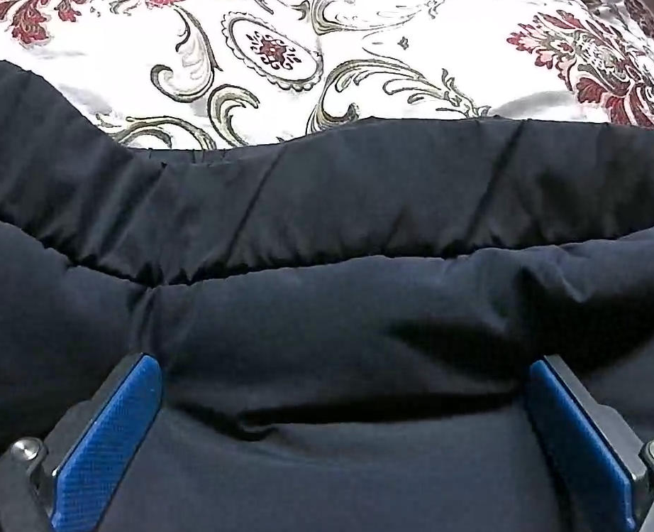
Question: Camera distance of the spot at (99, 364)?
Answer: 11.7 cm

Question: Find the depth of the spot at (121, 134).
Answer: 20.4 cm

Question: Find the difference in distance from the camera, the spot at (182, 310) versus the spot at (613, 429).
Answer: 5.0 cm

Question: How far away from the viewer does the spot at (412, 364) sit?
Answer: 10.7 cm

